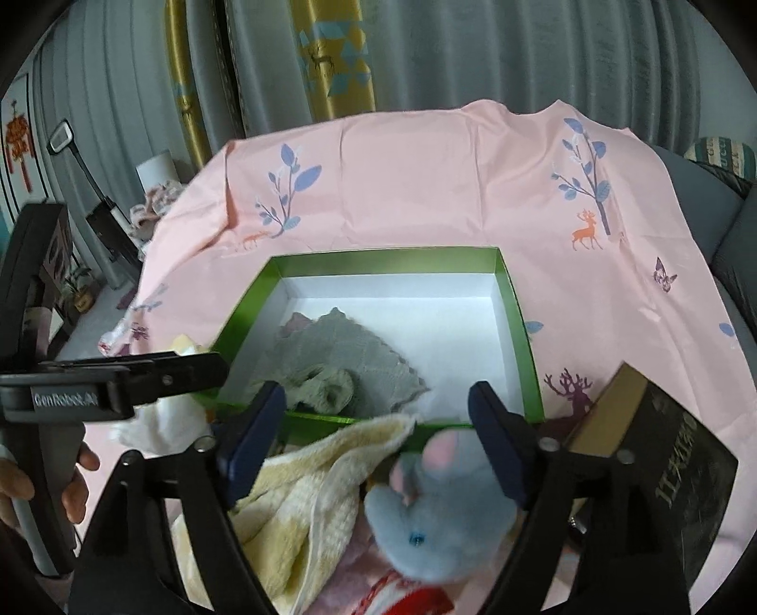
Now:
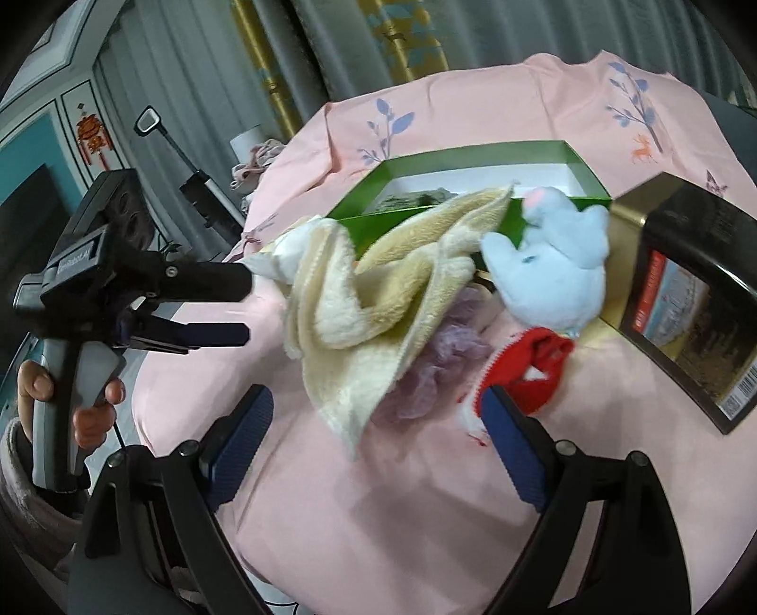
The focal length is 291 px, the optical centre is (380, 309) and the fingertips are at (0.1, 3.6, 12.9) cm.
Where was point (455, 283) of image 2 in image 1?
[332, 564]
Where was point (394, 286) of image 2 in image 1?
[271, 563]
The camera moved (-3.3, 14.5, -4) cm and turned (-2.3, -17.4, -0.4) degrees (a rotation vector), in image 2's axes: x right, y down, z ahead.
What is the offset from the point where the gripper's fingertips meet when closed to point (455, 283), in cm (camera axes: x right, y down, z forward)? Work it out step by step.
In image 1: (332, 564)
Lens distortion: too large to triangulate
Depth ~ 15.8 cm
Right of the camera = (x - centre x) * depth / focal length = (455 - 380) * 15.8 / 291 = 4.1 cm
Down from the camera = (y - centre y) * depth / focal length = (283 - 309) * 15.8 / 291 = -1.4 cm
From the fingertips = (right, down, depth) - fingertips = (4.1, -1.4, 15.8) - (0.1, 3.6, 12.9) = (4.0, -5.0, 2.9) cm
Between the fingers? no
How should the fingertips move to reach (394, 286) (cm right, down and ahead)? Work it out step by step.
In image 1: (271, 563)
Lens distortion: too large to triangulate
Depth ~ 15.9 cm
Right of the camera = (x - centre x) * depth / focal length = (394 - 380) * 15.9 / 291 = 0.8 cm
Down from the camera = (y - centre y) * depth / focal length = (286 - 309) * 15.9 / 291 = -1.3 cm
From the fingertips = (right, down, depth) - fingertips = (0.8, -1.3, 15.9) - (0.1, 3.6, 12.9) = (0.7, -4.9, 3.0) cm
Between the fingers? no
